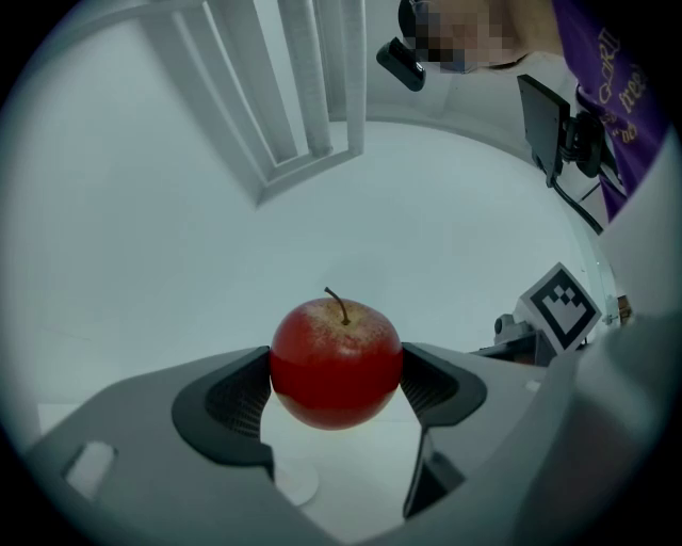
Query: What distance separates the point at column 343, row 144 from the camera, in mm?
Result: The depth is 868 mm.
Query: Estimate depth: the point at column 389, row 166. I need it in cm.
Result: Close to 76.5 cm.
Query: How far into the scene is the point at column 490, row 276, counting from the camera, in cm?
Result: About 52.9 cm from the camera.
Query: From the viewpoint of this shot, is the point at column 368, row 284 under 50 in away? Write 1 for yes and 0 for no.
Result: 1
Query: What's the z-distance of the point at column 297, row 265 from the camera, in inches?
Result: I'd estimate 24.2 in.
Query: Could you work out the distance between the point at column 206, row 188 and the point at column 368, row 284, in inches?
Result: About 26.0 in apart.
